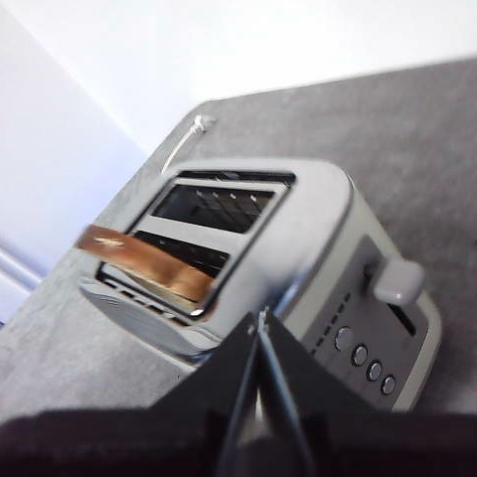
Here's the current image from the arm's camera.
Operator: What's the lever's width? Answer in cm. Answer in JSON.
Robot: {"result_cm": 2.5}
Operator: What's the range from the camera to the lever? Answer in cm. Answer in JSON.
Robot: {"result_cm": 24.8}
